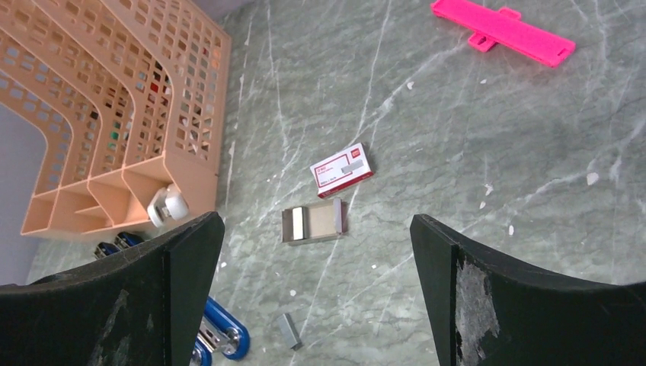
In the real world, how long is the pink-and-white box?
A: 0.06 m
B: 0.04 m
A

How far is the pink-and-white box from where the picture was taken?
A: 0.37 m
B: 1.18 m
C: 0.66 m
A

